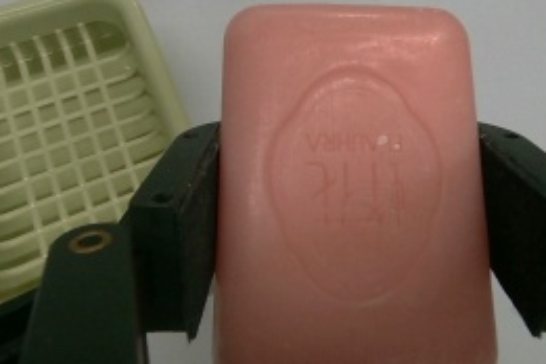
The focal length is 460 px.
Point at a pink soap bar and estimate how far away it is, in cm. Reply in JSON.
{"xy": [354, 291], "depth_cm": 7.6}
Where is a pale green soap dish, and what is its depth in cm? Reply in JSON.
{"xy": [47, 114], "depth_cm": 17.2}
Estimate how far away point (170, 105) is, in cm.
16.2
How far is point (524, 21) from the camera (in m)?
0.23
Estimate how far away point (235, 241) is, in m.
0.08
